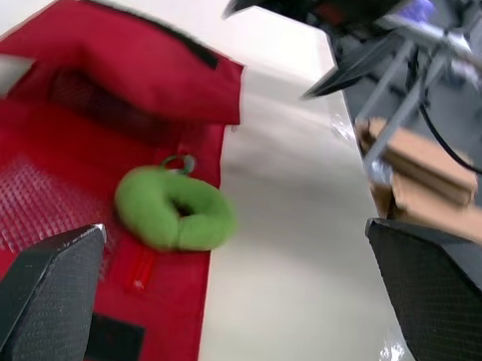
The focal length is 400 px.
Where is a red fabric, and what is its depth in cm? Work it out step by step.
Pixel: (145, 66)
Edges: (26, 22), (239, 101)
Span in the image = sqrt((239 - 26)**2 + (101 - 22)**2) = 227 px
True span ~ 14.6 cm
Distance = focal length * true span / span in the image = 400 * 14.6 / 227 = 25.7 cm
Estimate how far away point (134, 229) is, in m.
0.21
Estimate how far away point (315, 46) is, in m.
0.58
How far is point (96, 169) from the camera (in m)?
0.24
